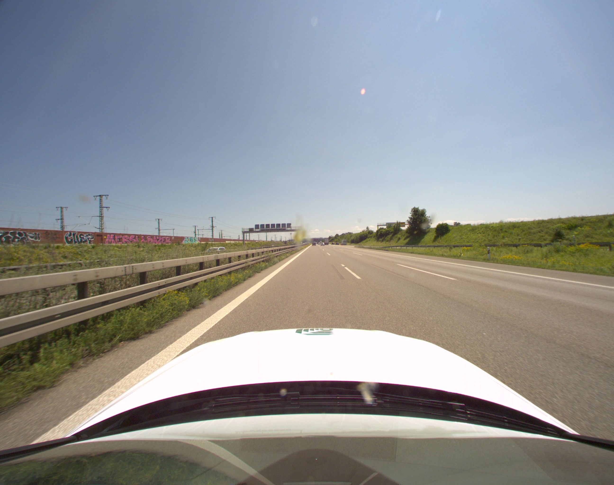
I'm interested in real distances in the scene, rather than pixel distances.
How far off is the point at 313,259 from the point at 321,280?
11333mm

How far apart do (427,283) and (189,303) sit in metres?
7.44

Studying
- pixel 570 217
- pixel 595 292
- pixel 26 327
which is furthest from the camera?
pixel 570 217

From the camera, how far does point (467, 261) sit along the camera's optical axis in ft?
55.9

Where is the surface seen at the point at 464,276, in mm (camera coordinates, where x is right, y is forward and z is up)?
(6420, 9615, -1482)

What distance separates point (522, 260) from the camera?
14223 millimetres

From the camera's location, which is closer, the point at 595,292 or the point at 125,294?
the point at 125,294

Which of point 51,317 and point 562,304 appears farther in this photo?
point 562,304

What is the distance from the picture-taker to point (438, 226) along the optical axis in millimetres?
54401

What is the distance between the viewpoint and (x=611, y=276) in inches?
364

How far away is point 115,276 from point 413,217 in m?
66.6

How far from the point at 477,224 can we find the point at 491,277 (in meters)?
45.1

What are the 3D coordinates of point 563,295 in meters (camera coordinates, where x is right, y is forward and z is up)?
(6.95, 6.33, -1.47)

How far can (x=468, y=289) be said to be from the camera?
7.09 m

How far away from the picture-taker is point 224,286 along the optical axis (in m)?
7.29

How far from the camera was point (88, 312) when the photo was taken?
3.41 m

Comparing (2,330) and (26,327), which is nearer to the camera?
(2,330)

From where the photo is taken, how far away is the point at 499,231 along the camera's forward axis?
1513 inches

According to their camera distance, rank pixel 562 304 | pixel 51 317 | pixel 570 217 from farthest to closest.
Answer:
pixel 570 217, pixel 562 304, pixel 51 317

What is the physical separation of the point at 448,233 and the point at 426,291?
5308 cm

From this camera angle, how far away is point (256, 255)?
16.1m

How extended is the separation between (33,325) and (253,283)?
599 cm

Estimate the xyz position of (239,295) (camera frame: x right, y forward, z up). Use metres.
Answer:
(-2.10, 6.74, -1.57)
